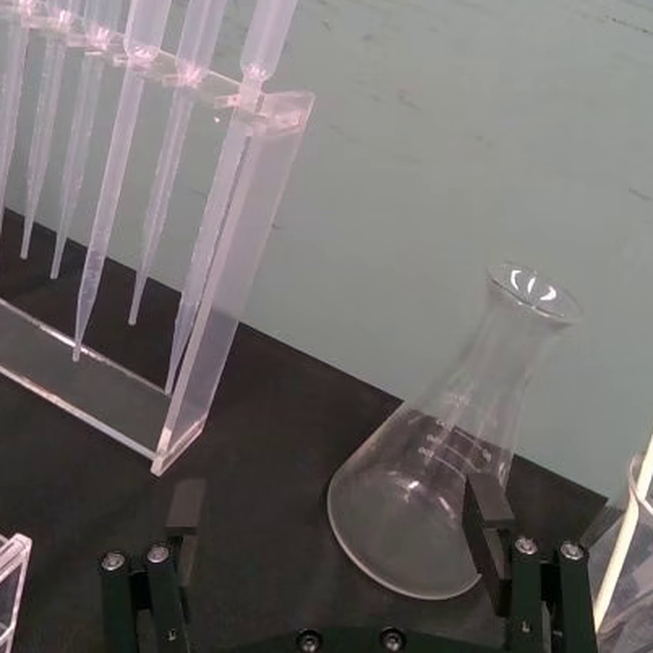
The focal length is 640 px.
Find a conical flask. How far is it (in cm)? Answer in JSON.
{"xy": [397, 493], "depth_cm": 28.7}
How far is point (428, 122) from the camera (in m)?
0.621
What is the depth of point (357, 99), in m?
0.638
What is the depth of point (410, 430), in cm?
28.5
